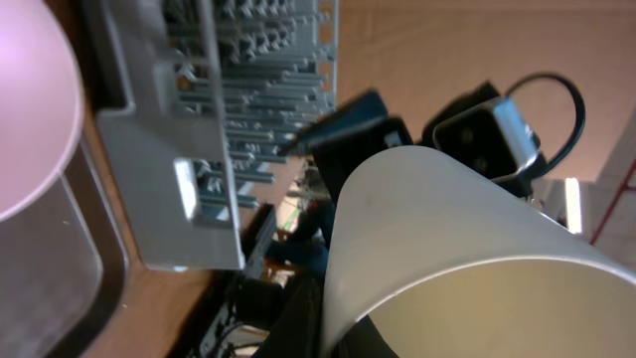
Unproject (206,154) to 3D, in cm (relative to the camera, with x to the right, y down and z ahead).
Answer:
(-8.5, -1.8, 23.9)

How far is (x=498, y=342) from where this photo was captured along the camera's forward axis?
0.10 metres

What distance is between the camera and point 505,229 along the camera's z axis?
6.5 centimetres

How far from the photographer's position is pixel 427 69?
764 mm

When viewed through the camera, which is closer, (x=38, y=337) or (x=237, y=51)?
(x=38, y=337)

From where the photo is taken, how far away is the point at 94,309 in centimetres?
25.1

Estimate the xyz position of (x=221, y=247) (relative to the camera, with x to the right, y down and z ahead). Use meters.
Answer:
(-0.087, 0.059, 0.281)

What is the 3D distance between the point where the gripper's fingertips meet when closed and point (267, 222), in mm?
531

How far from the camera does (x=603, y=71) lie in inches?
27.08

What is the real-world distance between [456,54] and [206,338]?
745mm

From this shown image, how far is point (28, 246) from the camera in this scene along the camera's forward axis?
0.660 feet

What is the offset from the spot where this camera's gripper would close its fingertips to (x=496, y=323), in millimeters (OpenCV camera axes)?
(57, 12, 7)

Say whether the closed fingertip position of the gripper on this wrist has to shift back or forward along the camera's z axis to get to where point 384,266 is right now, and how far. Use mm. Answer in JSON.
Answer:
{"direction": "back", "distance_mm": 31}

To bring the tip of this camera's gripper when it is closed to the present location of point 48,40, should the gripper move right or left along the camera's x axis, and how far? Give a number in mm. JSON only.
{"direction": "left", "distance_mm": 131}

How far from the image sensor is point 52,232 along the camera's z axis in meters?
0.21

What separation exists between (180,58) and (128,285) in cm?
21.1

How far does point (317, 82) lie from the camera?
55.7 centimetres

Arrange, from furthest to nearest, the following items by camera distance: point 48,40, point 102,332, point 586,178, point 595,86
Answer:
point 586,178, point 595,86, point 102,332, point 48,40

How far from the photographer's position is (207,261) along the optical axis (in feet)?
0.96

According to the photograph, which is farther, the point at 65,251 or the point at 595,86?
the point at 595,86

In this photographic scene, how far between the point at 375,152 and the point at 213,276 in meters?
0.33

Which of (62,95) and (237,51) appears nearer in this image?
(62,95)

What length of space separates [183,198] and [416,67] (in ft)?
2.21

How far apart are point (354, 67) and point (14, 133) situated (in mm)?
730

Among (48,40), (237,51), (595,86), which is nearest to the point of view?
(48,40)

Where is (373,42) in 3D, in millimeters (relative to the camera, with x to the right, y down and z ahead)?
(125, -325, 763)

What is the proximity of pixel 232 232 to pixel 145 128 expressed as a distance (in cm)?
10.4
